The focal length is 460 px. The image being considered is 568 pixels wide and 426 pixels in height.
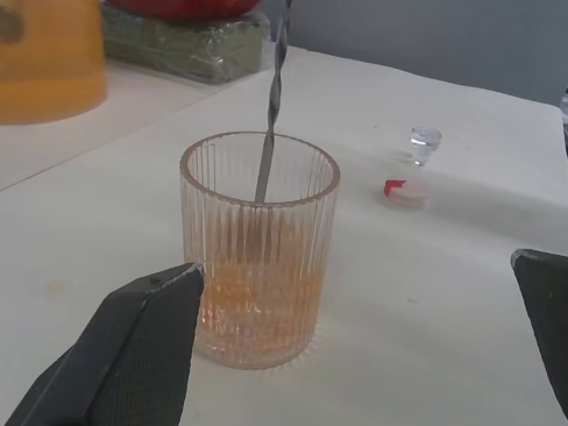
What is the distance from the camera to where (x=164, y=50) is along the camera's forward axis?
551 millimetres

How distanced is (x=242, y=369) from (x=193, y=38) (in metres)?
0.417

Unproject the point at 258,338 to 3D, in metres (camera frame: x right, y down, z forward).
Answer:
(-0.011, 0.056, 0.206)

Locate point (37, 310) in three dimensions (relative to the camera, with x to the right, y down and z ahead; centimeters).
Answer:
(-12.8, 5.1, 24.5)

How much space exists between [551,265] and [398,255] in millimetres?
230

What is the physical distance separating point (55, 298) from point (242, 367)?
4.43 inches

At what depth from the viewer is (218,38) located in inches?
20.63

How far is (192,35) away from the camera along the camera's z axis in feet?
1.734

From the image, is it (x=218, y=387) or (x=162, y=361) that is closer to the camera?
(x=162, y=361)

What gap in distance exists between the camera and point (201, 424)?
19.8 cm

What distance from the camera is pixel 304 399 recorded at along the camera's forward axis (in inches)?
8.32

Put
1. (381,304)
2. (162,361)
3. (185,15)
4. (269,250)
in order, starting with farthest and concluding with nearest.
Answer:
(185,15) > (381,304) > (269,250) > (162,361)

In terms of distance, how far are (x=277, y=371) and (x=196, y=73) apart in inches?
16.47

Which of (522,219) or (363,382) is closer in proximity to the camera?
(363,382)

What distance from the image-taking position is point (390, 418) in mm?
203

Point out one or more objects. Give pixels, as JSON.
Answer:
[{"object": "glass", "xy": [261, 249]}]

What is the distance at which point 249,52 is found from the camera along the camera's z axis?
57.7 centimetres

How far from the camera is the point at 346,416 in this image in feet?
0.669
